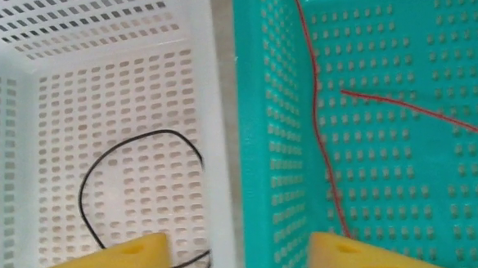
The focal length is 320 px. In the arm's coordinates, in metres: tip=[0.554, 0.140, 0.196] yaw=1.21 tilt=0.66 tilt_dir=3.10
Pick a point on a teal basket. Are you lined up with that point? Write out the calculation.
Teal basket: pixel (259, 132)
Where the gripper would land if lowered straight down: (277, 217)
Offset right in the image ≈ -0.007 m
Offset up in the image ≈ 0.046 m
Image right, in the arm's axes = (cos(yaw), sin(yaw)) = (cos(1.21), sin(1.21)) = (0.353, 0.936)
Image up, in the arm's axes = (-sin(yaw), cos(yaw)) = (-0.936, 0.353)
Move = offset right × image right + offset up × image up = -0.007 × (0.353, 0.936) + 0.046 × (-0.936, 0.353) = (-0.046, 0.010) m
Goal = tip + move = (0.554, 0.140) + (-0.046, 0.010) = (0.508, 0.150) m
Length of the move = √((-0.046)² + 0.010²) = 0.047 m
Lined up (within 0.02 m)? 0.047 ≥ 0.02, so no
